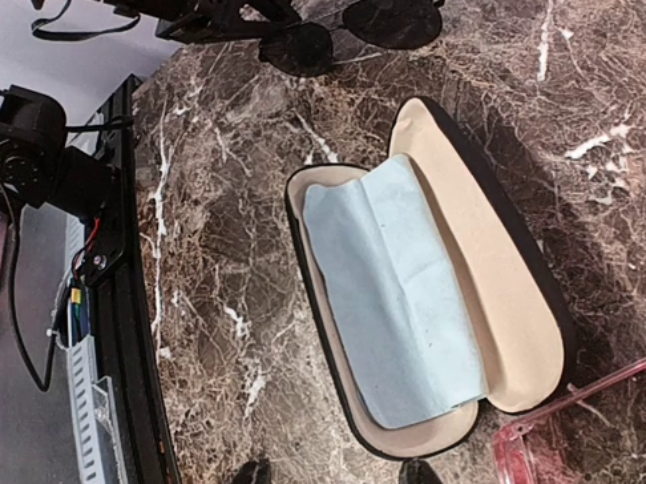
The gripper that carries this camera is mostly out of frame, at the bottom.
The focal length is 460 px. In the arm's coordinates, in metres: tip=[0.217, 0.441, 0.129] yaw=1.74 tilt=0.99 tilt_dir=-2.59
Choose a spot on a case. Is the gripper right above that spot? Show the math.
Case: pixel (519, 311)
Going straight down, the gripper lands at: (463, 461)
Error right in the picture ≈ 0.035 m
Error up in the picture ≈ 0.057 m
Picture right, in the arm's axes = (cos(yaw), sin(yaw)) = (cos(1.74), sin(1.74)) = (-0.168, 0.986)
Picture up, in the arm's axes = (-sin(yaw), cos(yaw)) = (-0.986, -0.168)
Move = error right × picture right + error up × picture up = 0.035 × (-0.168, 0.986) + 0.057 × (-0.986, -0.168) = (-0.062, 0.025) m
Goal = tip + move = (0.217, 0.441) + (-0.062, 0.025) = (0.155, 0.466) m
Length of the move = √((-0.062)² + 0.025²) = 0.067 m
Lined up (within 0.02 m)? 0.067 ≥ 0.02, so no
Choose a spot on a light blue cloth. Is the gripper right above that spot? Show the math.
Light blue cloth: pixel (379, 251)
Going straight down, the gripper lands at: (463, 461)
Error right in the picture ≈ -0.032 m
Error up in the picture ≈ 0.107 m
Picture right, in the arm's axes = (cos(yaw), sin(yaw)) = (cos(1.74), sin(1.74)) = (-0.168, 0.986)
Picture up, in the arm's axes = (-sin(yaw), cos(yaw)) = (-0.986, -0.168)
Move = error right × picture right + error up × picture up = -0.032 × (-0.168, 0.986) + 0.107 × (-0.986, -0.168) = (-0.100, -0.050) m
Goal = tip + move = (0.217, 0.441) + (-0.100, -0.050) = (0.117, 0.391) m
Length of the move = √((-0.100)² + (-0.050)²) = 0.112 m
Lined up (within 0.02 m)? 0.112 ≥ 0.02, so no
